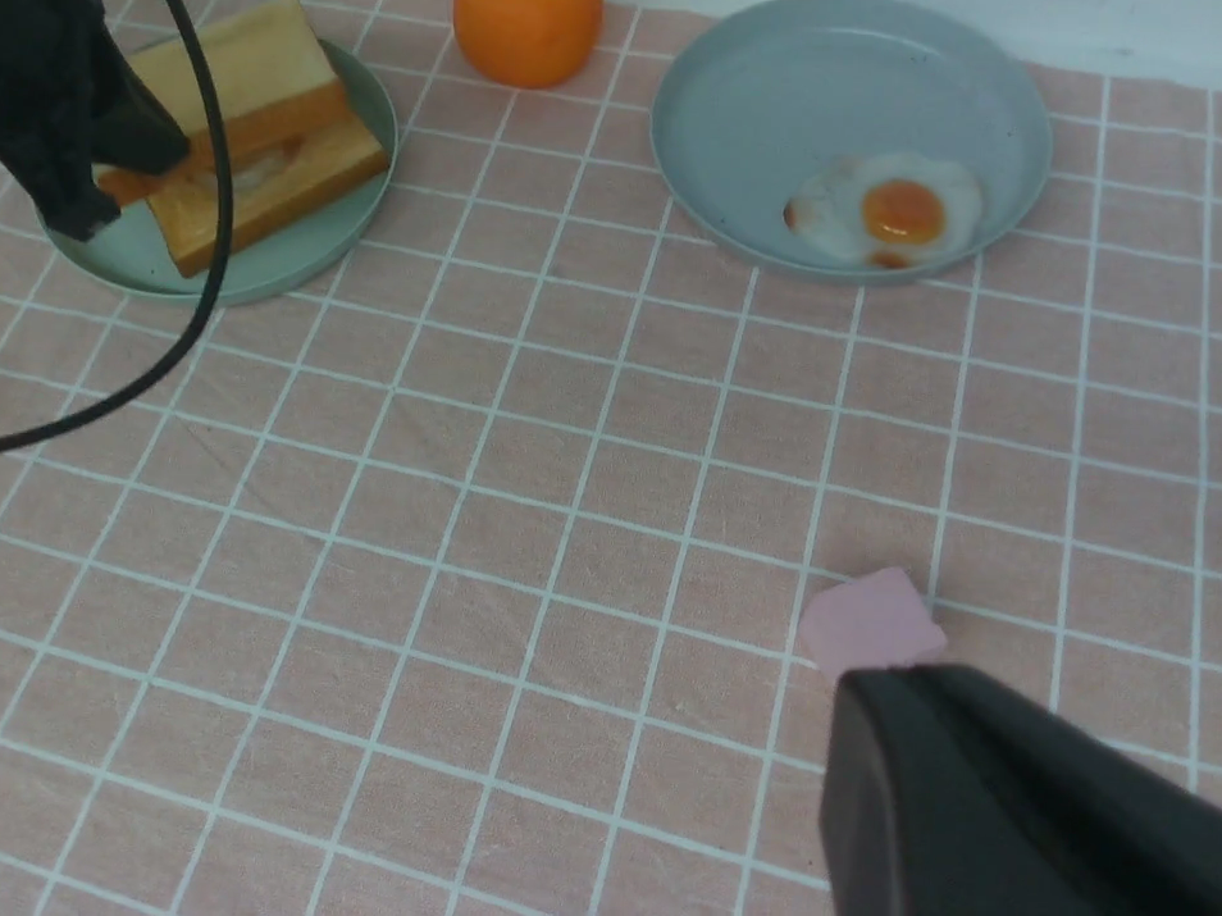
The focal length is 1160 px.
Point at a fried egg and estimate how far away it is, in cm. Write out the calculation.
Position in the image: (887, 209)
Edges: (784, 210), (983, 210)
Size in pixels = 983 - 784 = 199 px
Physical size ≈ 8.9 cm
Distance from the camera = focal length · physical size / size in pixels = 1160 · 8.9 / 199 = 51.9 cm
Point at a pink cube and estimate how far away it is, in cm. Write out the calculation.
Position in the image: (869, 629)
Edges: (809, 650), (926, 608)
Size in pixels = √((926 - 809)² + (650 - 608)²) = 124 px
Physical size ≈ 4.4 cm
Distance from the camera = focal length · physical size / size in pixels = 1160 · 4.4 / 124 = 41.2 cm
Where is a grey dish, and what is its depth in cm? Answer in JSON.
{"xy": [829, 78], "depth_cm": 59.7}
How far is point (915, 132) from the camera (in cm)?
57.3
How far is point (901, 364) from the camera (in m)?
0.51
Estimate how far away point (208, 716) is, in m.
0.46
